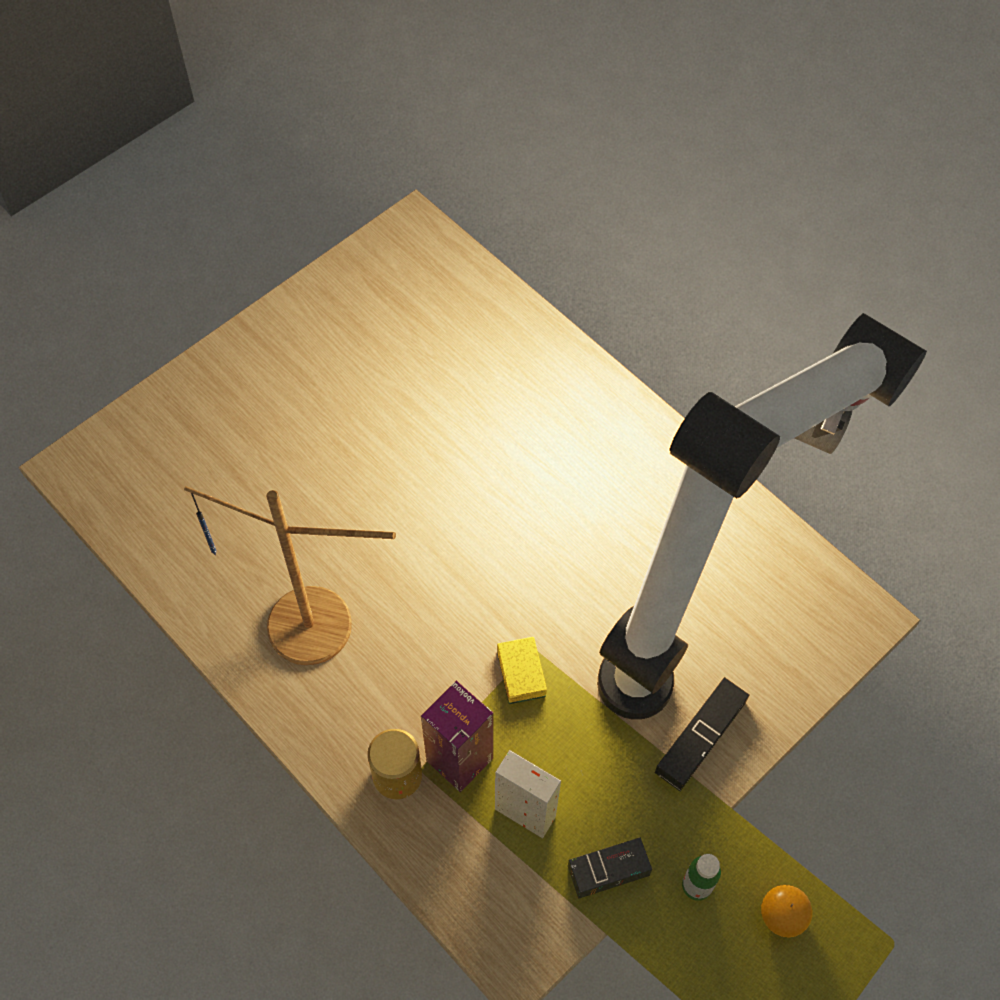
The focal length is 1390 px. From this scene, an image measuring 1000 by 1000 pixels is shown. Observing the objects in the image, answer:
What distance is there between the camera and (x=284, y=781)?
2.712m

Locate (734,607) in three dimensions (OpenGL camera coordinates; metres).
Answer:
(0.373, -0.171, -2.208)

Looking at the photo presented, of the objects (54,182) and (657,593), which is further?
(54,182)

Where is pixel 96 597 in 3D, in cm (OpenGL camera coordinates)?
(-84.3, -20.4, -289.7)

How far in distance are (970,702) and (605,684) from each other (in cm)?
106.0

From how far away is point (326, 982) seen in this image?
2.533 m

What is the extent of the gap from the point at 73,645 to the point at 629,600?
4.138 ft

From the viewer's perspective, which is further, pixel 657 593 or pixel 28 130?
pixel 28 130

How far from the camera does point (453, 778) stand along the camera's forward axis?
79.85 inches

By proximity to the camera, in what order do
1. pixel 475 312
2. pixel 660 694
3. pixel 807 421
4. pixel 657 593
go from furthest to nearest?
pixel 475 312, pixel 660 694, pixel 657 593, pixel 807 421

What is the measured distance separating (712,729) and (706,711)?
2.9 cm

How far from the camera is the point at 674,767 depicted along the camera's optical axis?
204.4 cm

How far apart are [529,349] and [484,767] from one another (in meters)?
0.763

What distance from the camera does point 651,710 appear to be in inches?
82.30

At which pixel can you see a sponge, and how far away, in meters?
(521, 670), 2.122 meters

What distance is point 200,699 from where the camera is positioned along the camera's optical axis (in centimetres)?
279.2

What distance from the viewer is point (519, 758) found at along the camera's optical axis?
1.900 m

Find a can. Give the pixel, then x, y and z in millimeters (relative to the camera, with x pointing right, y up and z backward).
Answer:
(395, 763), at (-148, -374, -1968)

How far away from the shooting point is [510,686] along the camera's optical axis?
2110mm
